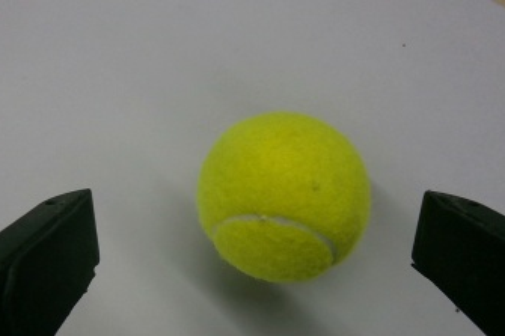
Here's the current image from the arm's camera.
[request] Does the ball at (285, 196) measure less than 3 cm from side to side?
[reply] No
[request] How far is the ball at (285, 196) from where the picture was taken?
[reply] 9.9 cm
